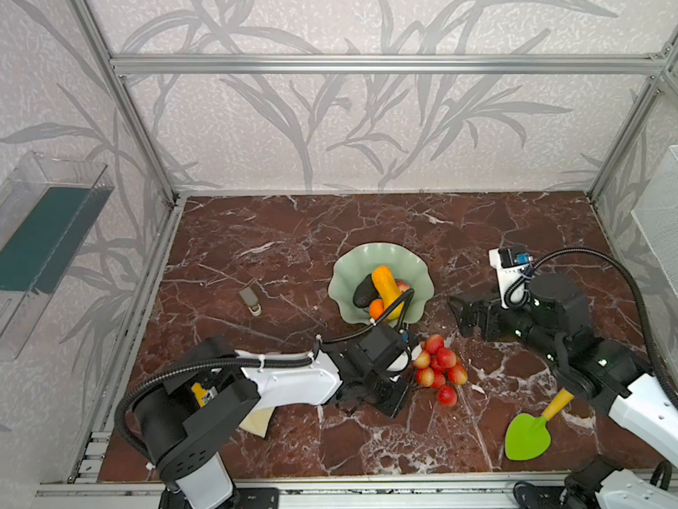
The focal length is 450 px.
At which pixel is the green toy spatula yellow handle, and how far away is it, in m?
(527, 437), 0.834 m
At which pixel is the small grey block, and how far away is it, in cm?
(250, 299), 98.6 cm
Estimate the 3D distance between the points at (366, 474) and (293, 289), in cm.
42.2
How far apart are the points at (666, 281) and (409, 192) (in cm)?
64.1
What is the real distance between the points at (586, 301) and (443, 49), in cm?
63.7
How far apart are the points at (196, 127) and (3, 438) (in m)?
0.726
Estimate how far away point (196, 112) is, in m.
1.074
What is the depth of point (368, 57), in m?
0.970
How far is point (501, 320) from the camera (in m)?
0.679
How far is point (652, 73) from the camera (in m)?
0.978
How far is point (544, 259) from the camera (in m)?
0.654
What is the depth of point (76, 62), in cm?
88.4
